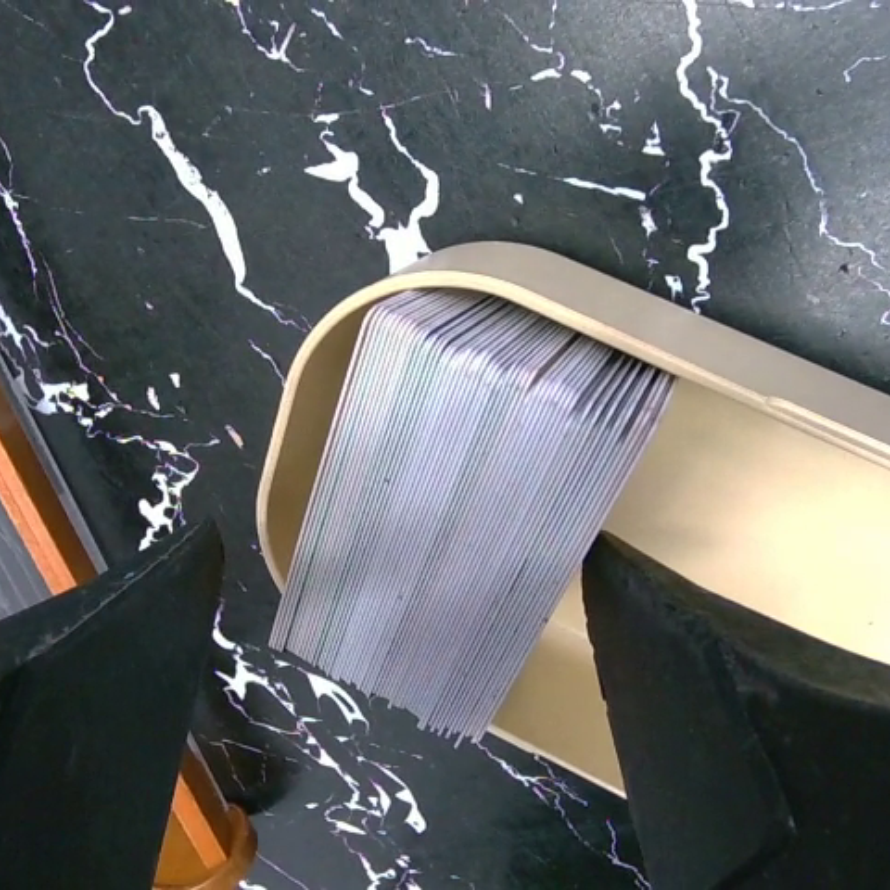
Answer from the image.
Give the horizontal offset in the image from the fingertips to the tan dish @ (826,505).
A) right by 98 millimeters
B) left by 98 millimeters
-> A)
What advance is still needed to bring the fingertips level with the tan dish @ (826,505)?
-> 16 millimeters.
